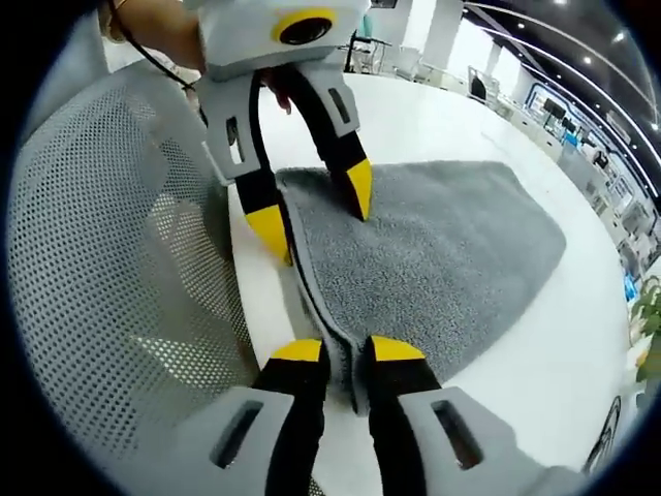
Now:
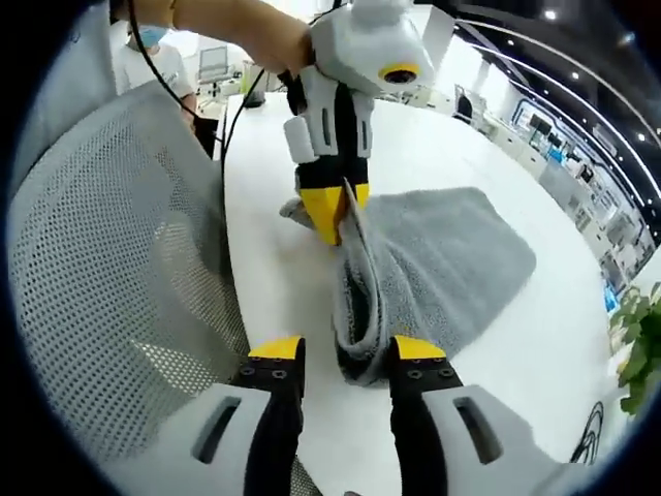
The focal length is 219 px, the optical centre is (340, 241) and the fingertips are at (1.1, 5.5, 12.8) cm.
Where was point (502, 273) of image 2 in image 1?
[535, 254]
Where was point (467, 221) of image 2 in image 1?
[496, 196]
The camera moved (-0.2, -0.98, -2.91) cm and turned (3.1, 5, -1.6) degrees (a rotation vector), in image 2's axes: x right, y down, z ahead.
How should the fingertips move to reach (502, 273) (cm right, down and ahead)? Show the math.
Match in image 1: (535, 254)
Lens distortion: too large to triangulate
Depth ≈ 22.1 cm
Right of the camera ≈ 20.7 cm
Down from the camera ≈ 4.0 cm
Offset = (right, down, depth) − fingertips = (20.7, 4.0, 22.1) − (1.1, 5.5, 12.8) = (19.6, -1.5, 9.3) cm
Between the fingers? no
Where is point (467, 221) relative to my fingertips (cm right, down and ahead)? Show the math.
Match in image 1: (496, 196)
Lens distortion: too large to triangulate
Depth ≈ 25.8 cm
Right of the camera ≈ 17.0 cm
Down from the camera ≈ -2.7 cm
Offset = (right, down, depth) − fingertips = (17.0, -2.7, 25.8) − (1.1, 5.5, 12.8) = (15.9, -8.2, 13.0) cm
Between the fingers? no
